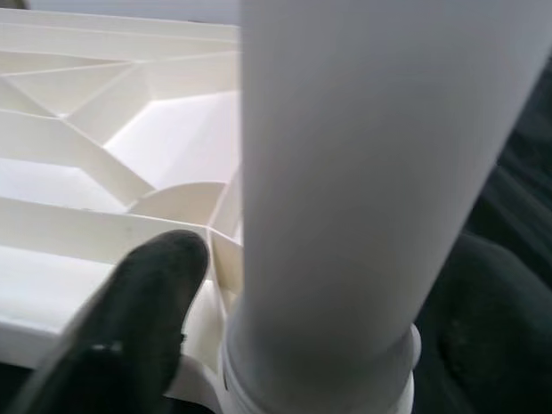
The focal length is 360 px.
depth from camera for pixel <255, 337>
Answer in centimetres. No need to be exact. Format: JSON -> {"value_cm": 7}
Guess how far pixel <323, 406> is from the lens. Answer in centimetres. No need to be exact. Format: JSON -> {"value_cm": 7}
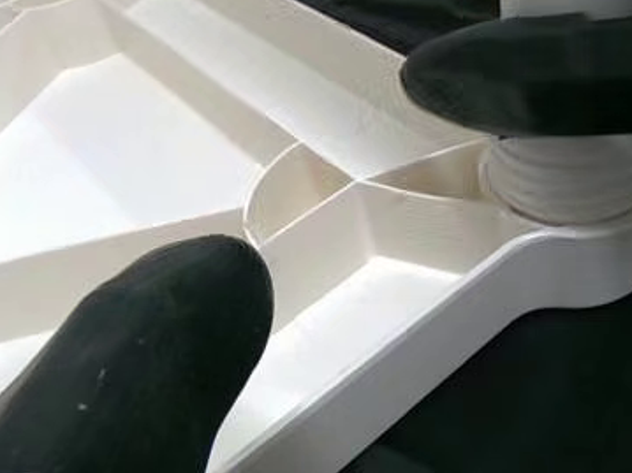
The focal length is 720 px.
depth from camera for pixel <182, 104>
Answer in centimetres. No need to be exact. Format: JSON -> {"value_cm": 27}
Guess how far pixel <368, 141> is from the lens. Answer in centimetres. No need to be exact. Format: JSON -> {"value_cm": 22}
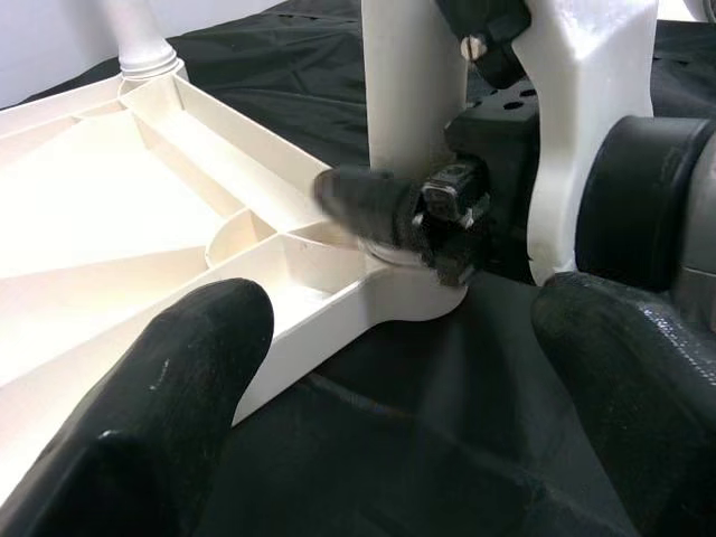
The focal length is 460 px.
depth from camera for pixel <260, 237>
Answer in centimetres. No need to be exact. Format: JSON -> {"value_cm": 20}
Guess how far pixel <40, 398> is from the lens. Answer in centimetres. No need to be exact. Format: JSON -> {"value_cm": 13}
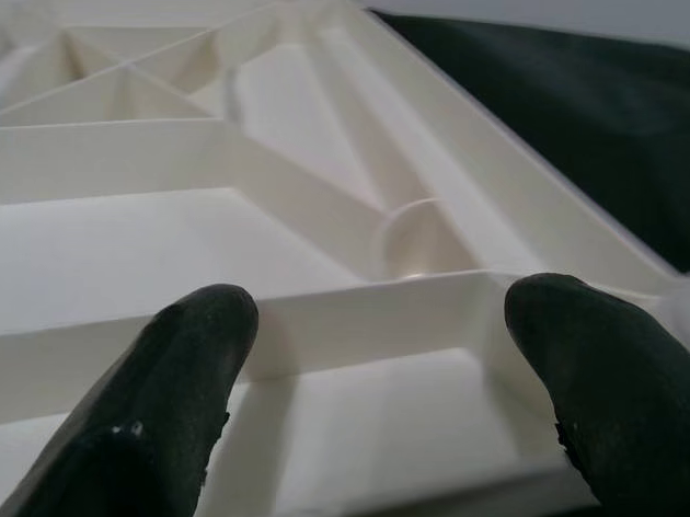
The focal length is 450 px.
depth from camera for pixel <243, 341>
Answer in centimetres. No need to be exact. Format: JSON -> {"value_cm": 9}
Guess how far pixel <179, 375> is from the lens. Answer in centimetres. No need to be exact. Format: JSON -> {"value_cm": 7}
